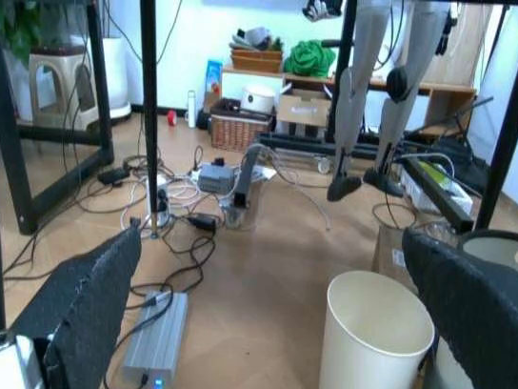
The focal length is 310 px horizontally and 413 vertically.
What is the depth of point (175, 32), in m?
2.631
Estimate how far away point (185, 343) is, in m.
0.939
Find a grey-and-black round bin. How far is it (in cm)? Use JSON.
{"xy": [508, 254], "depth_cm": 58.5}
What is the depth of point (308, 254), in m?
1.331
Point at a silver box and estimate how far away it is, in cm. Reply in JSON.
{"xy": [156, 334], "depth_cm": 89.6}
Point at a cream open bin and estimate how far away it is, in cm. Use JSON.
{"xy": [369, 357], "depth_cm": 61.1}
